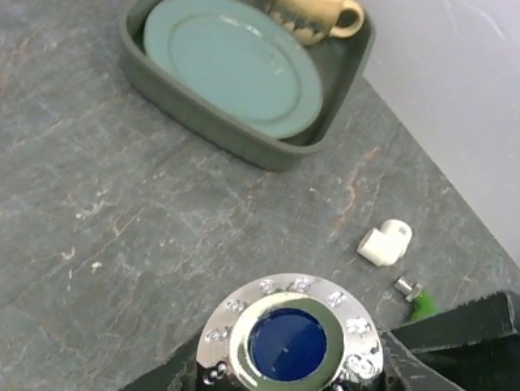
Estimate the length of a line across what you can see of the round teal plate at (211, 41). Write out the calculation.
Real size ≈ 21.8 cm
Opposite edges: (160, 3), (316, 115)
Apparent size = √((316 − 160)² + (115 − 3)²) = 192 px
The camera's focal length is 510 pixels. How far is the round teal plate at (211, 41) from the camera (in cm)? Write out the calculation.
Distance = focal length × real size / apparent size = 510 × 21.8 / 192 = 57.9 cm
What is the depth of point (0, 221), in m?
0.425
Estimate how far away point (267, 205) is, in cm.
56.5
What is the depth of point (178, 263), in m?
0.484
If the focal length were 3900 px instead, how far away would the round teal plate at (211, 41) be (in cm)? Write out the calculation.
Distance = focal length × real size / apparent size = 3900 × 21.8 / 192 = 442.8 cm
